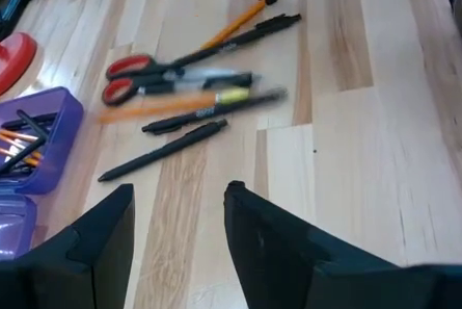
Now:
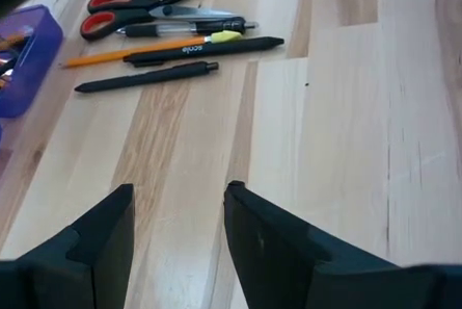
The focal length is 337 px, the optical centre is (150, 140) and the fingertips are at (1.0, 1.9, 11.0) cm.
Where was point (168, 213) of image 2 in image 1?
[200, 287]
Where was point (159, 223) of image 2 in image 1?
[192, 297]
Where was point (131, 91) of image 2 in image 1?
[151, 167]
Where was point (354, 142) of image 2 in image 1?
[367, 208]
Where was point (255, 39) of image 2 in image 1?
[261, 97]
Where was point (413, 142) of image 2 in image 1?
[424, 208]
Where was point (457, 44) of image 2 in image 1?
[450, 104]
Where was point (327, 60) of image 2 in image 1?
[331, 126]
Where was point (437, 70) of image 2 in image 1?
[436, 131]
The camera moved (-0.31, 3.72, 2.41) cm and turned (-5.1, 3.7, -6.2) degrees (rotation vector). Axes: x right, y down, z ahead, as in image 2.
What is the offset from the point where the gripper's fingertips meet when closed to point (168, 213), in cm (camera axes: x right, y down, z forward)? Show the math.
In image 1: (200, 287)
Lens distortion: small
Corrected for the turn = (200, 287) rotated by (5.1, -3.7, 6.2) degrees = (163, 255)
Disparity in y = 255 - 213 = 42 px
Pixels from centre = 255 - 140 = 115 px
Depth = (focal length * move down - pixels from centre * move ahead) / disparity = (337 * 3.72 - 115 * 2.41) / 42 = (1253.64 - 277.15) / 42 = 976.49 / 42 = 23.2 cm
Right of the camera = (x - centre x) * depth / focal length = (168 - 150) * 23.2 / 337 = 1.2 cm
Down from the camera = (y - centre y) * depth / focal length = (213 - 140) * 23.2 / 337 = 5.0 cm
Offset = (right, down, depth) - fingertips = (1.2, 5.0, 23.2) - (1.0, 1.9, 11.0) = (0.2, 3.1, 12.2) cm
Is that point where the fingertips would close? no
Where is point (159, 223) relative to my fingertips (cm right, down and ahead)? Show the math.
In image 1: (192, 297)
Lens distortion: small
Corrected for the turn = (192, 297) rotated by (5.1, -3.7, 6.2) degrees = (154, 264)
Disparity in y = 264 - 223 = 41 px
Pixels from centre = 264 - 140 = 124 px
Depth = (focal length * move down - pixels from centre * move ahead) / disparity = (337 * 3.72 - 124 * 2.41) / 41 = (1253.64 - 298.84) / 41 = 954.8 / 41 = 23.3 cm
Right of the camera = (x - centre x) * depth / focal length = (159 - 150) * 23.3 / 337 = 0.6 cm
Down from the camera = (y - centre y) * depth / focal length = (223 - 140) * 23.3 / 337 = 5.7 cm
Offset = (right, down, depth) - fingertips = (0.6, 5.7, 23.3) - (1.0, 1.9, 11.0) = (-0.4, 3.8, 12.3) cm
Is that point where the fingertips would close? no
